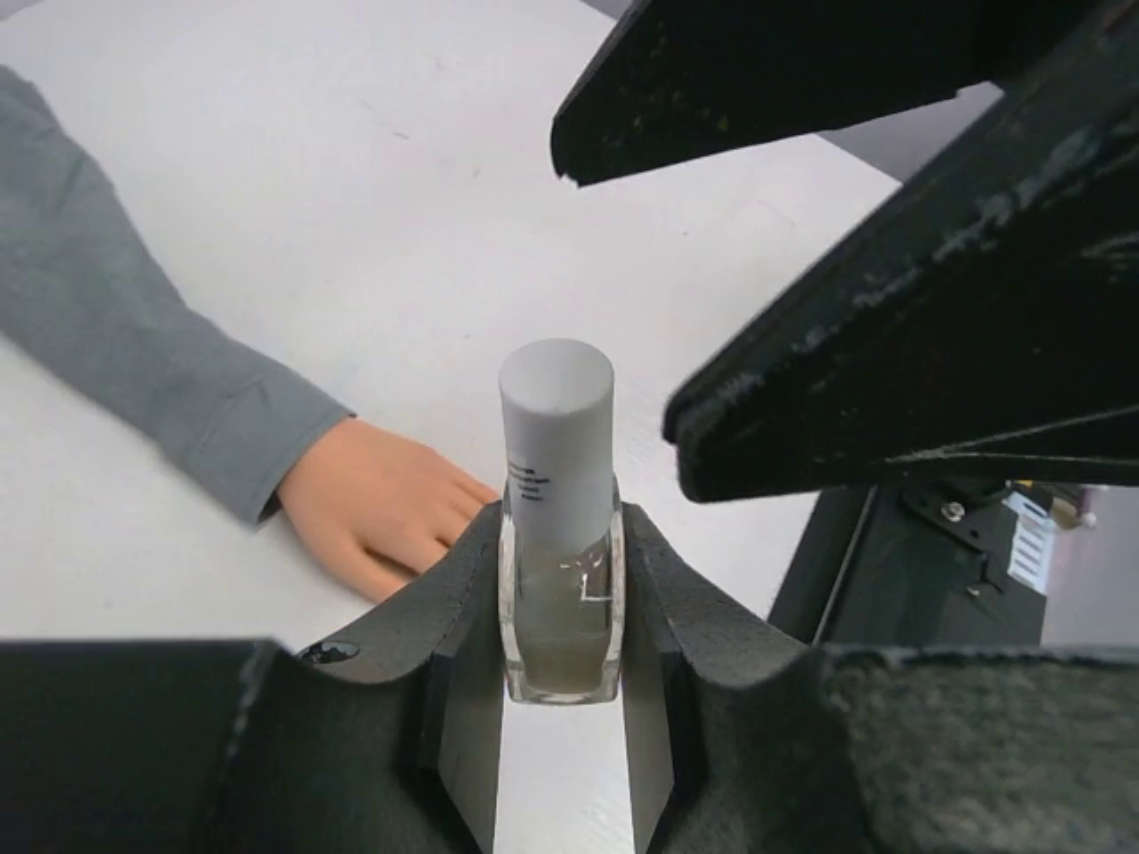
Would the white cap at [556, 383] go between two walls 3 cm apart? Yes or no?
Yes.
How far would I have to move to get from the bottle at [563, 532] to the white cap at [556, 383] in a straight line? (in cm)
I'd say 2.5 cm.
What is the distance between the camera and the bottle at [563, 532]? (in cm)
Approximately 10.3 cm.
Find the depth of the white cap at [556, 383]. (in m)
Approximately 0.089 m.
